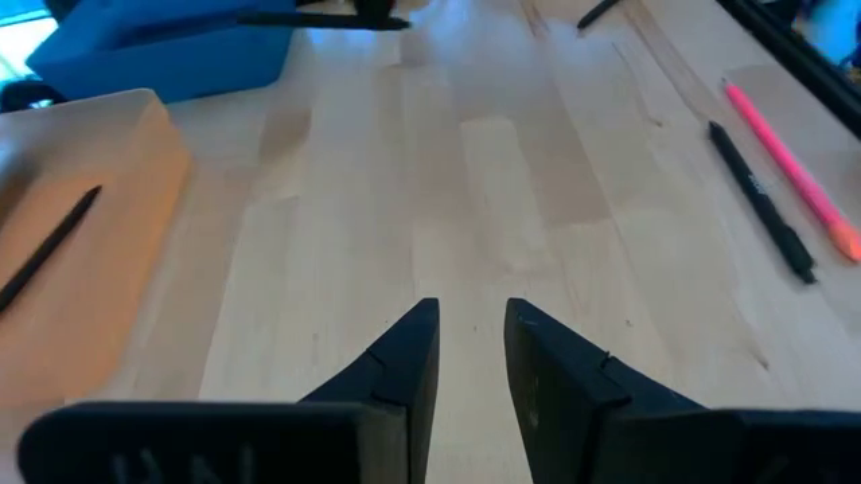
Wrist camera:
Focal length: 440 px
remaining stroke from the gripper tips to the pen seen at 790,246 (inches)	6
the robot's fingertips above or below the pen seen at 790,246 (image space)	below
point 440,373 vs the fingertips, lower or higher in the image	lower
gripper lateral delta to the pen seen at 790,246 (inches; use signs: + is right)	8
